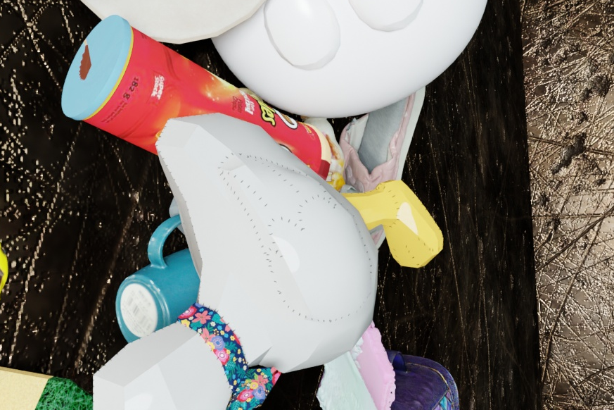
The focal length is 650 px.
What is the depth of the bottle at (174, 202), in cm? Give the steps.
Edge pixels: (251, 90), (175, 216)
True size across the view ≈ 14.2 cm
Apparent size = √((251 − 175)² + (216 − 90)²) = 147 px
Depth = focal length × true size ÷ apparent size = 650 × 14.2 ÷ 147 = 62.8 cm
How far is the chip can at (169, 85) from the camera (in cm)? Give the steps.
Edge pixels: (76, 52), (341, 185)
True size across the view ≈ 23.9 cm
Apparent size = √((341 − 76)² + (185 − 52)²) = 297 px
Depth = focal length × true size ÷ apparent size = 650 × 23.9 ÷ 297 = 52.3 cm
